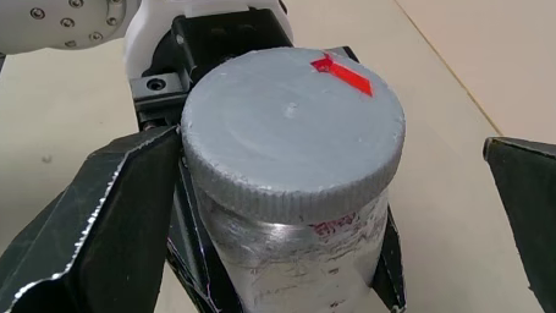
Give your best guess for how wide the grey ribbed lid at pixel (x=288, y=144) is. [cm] Somewhere near 4.4 cm.
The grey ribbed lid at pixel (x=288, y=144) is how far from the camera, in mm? 93 mm, roughly.
